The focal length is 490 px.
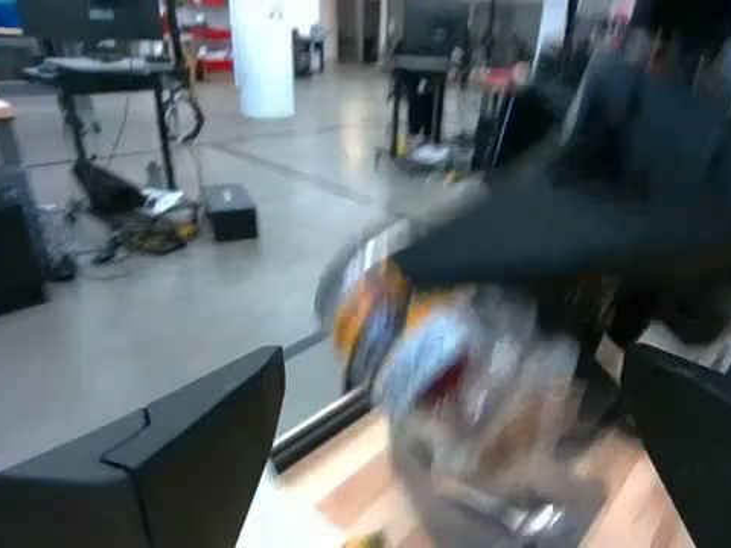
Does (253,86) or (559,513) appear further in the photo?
(253,86)

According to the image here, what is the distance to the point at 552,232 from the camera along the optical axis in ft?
0.342

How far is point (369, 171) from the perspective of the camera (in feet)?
15.650

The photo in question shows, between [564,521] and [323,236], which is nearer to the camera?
[564,521]

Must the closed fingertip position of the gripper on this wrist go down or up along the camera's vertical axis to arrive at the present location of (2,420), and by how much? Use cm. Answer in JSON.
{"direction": "down", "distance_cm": 50.9}

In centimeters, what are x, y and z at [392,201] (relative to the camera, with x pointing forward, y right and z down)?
(409.1, 23.0, -59.6)

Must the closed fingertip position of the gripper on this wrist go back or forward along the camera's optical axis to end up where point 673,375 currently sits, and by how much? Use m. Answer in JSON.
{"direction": "back", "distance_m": 0.024}

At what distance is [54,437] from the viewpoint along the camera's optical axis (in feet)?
5.926

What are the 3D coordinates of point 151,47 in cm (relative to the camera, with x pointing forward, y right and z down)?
(330.0, -136.5, -145.3)

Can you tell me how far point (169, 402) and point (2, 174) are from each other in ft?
10.717

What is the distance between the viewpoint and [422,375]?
0.100 meters

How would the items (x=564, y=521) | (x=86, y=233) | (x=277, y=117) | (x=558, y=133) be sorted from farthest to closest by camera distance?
(x=277, y=117)
(x=86, y=233)
(x=564, y=521)
(x=558, y=133)

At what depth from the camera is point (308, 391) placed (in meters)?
1.947

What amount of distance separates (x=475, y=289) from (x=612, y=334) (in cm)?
8.3

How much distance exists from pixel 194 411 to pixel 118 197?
150.47 inches

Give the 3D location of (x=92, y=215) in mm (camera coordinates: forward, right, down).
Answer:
(3589, -1882, -405)

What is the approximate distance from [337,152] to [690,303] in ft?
17.312

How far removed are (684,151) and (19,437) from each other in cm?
220.3

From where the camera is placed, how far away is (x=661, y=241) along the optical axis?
97 mm

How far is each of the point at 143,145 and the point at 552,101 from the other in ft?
15.733

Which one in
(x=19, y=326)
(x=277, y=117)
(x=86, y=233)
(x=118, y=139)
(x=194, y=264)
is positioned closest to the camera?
(x=19, y=326)

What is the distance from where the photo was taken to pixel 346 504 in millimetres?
488

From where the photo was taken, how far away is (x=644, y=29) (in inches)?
4.63

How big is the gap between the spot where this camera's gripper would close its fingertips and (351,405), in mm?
511

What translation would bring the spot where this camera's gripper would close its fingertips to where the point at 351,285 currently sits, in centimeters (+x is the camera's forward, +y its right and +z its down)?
(0.5, -2.3, -1.7)

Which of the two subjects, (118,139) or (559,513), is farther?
(118,139)

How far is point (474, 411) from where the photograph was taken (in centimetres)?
10.1
